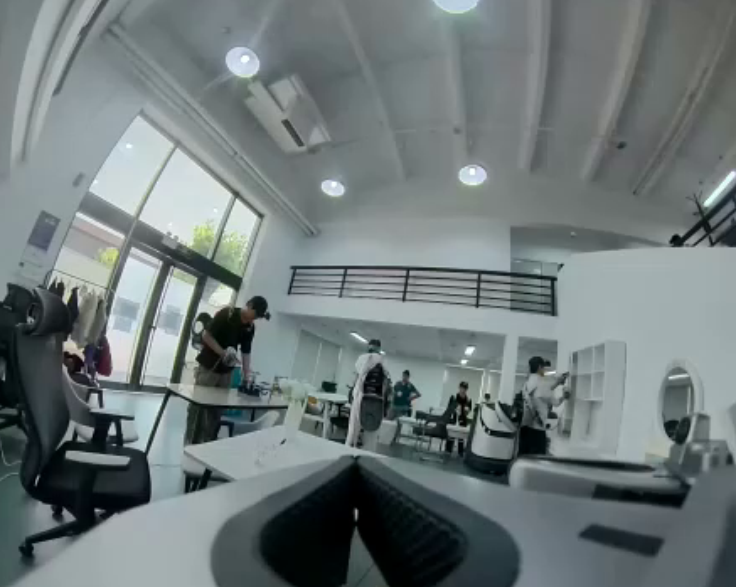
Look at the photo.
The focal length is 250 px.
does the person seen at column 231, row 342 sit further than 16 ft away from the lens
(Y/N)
N
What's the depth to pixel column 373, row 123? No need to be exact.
16 ft
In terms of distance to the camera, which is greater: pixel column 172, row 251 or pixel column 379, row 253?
pixel column 379, row 253
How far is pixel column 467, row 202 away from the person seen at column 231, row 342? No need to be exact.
18 ft
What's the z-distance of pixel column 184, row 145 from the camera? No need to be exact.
12 ft
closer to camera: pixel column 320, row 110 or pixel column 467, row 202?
pixel column 320, row 110
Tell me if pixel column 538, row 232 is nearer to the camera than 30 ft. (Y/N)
Y
